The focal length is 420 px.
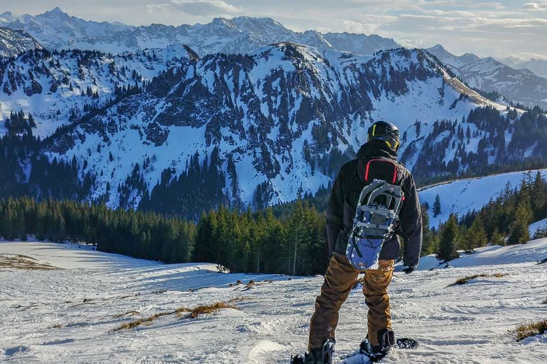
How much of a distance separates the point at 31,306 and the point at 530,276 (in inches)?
1145

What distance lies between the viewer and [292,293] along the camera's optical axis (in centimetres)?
1916

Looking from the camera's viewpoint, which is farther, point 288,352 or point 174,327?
point 174,327

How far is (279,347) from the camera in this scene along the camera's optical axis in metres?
7.87

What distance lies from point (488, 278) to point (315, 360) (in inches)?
464

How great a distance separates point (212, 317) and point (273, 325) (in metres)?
2.99

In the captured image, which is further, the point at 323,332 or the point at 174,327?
the point at 174,327

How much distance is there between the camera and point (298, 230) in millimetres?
58180

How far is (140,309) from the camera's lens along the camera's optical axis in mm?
19812

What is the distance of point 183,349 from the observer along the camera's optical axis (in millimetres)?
8278

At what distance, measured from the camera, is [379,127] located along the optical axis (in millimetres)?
6724

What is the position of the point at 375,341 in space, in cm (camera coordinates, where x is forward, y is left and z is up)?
(677, -166, -261)

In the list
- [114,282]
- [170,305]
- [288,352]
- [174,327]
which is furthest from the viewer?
[114,282]

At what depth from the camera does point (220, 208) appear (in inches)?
2916

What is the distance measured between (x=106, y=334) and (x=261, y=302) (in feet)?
19.2

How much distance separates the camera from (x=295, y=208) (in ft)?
200

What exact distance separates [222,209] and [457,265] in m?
47.0

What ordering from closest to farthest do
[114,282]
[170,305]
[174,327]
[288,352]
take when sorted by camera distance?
[288,352]
[174,327]
[170,305]
[114,282]

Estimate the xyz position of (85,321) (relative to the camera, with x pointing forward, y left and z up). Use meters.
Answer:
(17.34, 7.54, -5.63)

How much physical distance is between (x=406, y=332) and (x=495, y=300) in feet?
13.3

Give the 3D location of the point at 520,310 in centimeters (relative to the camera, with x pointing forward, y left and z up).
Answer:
(923, -557, -290)

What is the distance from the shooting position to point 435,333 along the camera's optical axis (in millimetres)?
7668

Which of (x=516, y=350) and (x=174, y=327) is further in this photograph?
(x=174, y=327)
